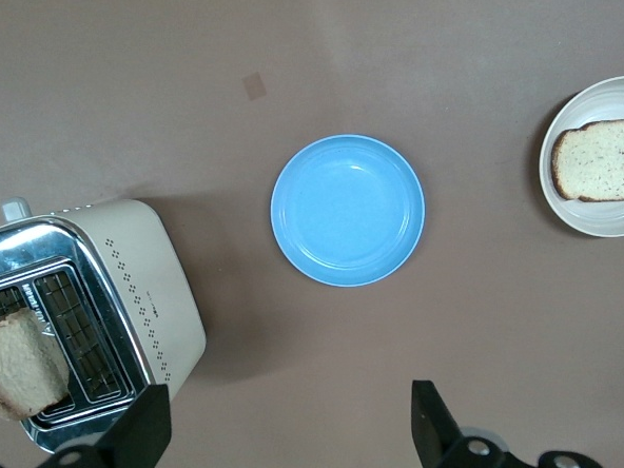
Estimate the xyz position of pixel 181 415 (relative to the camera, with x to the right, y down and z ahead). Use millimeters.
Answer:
(-198, 277, 620)

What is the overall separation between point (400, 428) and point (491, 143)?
0.430m

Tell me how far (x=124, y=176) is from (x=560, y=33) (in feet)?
1.936

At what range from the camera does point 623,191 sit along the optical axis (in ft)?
1.668

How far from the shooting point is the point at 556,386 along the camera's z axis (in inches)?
22.91

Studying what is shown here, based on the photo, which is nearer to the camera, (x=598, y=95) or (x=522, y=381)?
(x=598, y=95)

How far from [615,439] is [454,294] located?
1.099ft

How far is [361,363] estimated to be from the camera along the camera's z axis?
23.24 inches

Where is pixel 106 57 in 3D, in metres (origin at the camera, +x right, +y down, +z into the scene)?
(-0.265, -0.228, 0.530)

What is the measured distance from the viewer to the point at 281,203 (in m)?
0.537

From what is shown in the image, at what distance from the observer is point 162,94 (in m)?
0.535

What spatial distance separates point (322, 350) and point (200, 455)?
0.261 meters

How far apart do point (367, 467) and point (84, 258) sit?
1.666 feet

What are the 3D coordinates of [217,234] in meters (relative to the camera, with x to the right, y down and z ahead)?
(-0.130, 0.001, 0.566)

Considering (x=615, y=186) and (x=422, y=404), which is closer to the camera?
(x=422, y=404)

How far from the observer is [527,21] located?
19.58 inches

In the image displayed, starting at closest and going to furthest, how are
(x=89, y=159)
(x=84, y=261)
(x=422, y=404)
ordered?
(x=422, y=404) → (x=84, y=261) → (x=89, y=159)

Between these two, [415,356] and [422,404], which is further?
[415,356]

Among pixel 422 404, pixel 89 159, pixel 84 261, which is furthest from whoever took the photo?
pixel 89 159

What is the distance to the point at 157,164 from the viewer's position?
55.2 cm

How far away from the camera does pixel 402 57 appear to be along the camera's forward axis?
1.682ft

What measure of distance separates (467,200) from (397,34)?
0.231m

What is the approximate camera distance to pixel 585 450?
598 mm
